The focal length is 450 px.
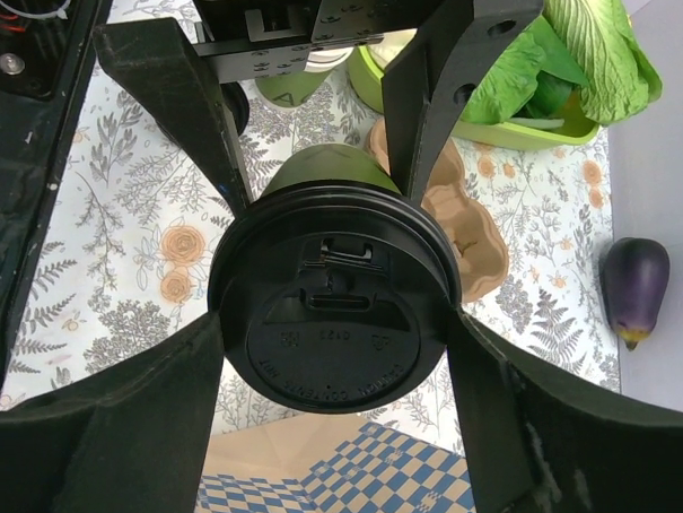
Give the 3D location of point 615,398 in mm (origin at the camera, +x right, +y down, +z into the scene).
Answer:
(48, 25, 77)

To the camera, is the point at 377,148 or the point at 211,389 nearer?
the point at 211,389

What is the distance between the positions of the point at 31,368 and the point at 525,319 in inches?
20.94

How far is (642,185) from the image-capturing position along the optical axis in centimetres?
65.2

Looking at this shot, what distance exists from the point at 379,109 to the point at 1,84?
14.58 inches

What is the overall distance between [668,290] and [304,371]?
0.628 m

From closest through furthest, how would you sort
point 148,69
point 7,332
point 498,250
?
point 148,69, point 7,332, point 498,250

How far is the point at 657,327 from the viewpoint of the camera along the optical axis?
0.591 metres

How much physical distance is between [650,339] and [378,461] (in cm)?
50.8

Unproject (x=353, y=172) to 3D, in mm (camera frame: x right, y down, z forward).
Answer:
(5, -31, 166)

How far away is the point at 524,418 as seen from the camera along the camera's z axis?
3.31 inches

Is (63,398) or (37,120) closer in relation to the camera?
(63,398)

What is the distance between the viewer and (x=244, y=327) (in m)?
0.142

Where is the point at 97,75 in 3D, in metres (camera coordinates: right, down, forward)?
(-0.237, -0.176, 0.429)

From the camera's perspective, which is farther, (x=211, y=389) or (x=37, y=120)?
(x=37, y=120)

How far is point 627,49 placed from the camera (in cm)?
50.7

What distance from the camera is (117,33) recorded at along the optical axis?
0.109m

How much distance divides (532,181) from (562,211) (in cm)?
6.4

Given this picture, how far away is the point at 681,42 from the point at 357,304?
0.775 m

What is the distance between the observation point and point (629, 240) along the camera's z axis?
0.596 meters

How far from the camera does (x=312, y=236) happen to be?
128mm

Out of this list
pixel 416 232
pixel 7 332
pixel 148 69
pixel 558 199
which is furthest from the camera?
pixel 558 199

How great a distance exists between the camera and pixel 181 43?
0.113 m
